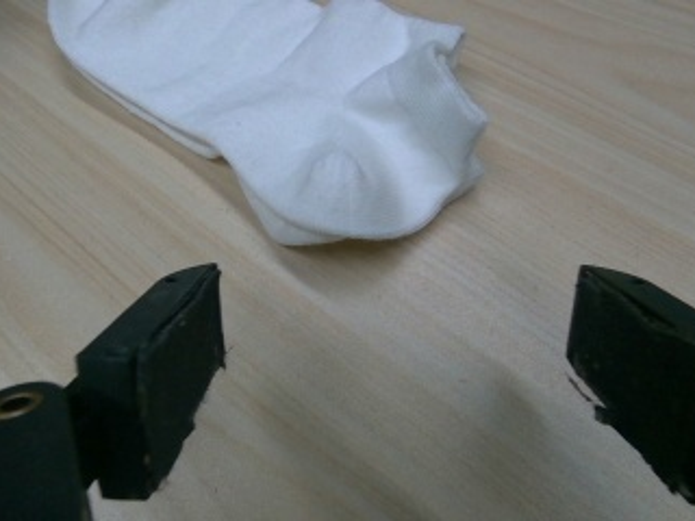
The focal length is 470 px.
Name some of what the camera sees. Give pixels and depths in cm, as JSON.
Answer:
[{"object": "white sock", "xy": [329, 120], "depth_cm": 14.6}]

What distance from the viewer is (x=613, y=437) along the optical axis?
0.359ft

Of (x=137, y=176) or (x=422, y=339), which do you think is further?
(x=137, y=176)

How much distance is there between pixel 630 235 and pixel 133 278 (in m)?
0.144

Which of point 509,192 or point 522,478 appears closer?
point 522,478

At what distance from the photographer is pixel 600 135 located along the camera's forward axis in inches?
6.08

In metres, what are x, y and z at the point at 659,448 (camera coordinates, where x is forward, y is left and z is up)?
(0.069, -0.046, -0.028)

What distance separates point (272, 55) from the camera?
0.173 m

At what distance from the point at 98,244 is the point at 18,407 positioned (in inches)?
3.54

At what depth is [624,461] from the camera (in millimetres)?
107

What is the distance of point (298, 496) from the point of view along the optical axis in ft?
0.349

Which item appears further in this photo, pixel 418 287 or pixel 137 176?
pixel 137 176

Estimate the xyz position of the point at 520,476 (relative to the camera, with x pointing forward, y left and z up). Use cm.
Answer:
(10.6, -3.9, -4.9)

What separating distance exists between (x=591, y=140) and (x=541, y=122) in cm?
1.7

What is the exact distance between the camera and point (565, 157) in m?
0.150

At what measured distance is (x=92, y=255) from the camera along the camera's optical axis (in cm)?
14.0

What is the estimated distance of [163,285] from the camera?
83 mm

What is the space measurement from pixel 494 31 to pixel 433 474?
0.161 m
